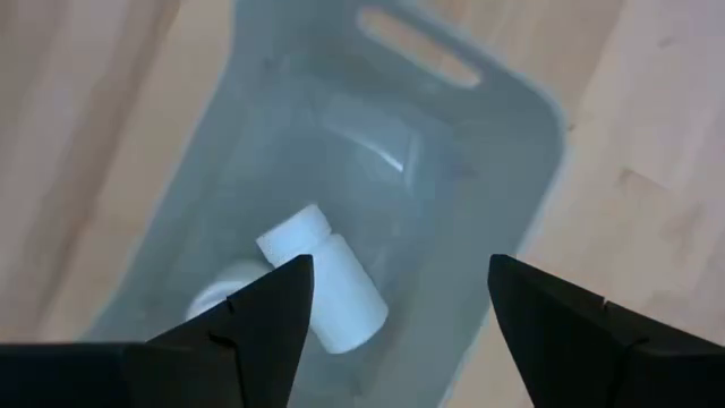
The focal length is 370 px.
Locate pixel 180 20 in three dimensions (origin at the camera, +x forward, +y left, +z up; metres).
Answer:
(0.191, 0.096, 0.097)

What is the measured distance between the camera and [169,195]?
0.198m

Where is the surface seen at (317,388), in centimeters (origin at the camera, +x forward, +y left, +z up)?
(21.7, 2.8, -10.9)

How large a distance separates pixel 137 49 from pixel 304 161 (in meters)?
0.103

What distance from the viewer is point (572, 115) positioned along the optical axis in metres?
0.229

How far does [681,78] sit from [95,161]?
1.176 ft

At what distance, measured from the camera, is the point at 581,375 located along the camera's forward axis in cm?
6.7

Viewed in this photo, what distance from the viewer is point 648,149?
0.787ft

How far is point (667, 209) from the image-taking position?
0.808 feet

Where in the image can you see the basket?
[499, 126]

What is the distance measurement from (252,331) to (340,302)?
11.6 cm

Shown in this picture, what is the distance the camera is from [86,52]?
0.185 m

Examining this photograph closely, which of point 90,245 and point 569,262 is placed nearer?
point 90,245

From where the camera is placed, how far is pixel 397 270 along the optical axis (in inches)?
8.63

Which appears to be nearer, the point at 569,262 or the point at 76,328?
the point at 76,328

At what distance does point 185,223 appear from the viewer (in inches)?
7.87

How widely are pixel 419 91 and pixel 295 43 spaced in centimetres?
7.4
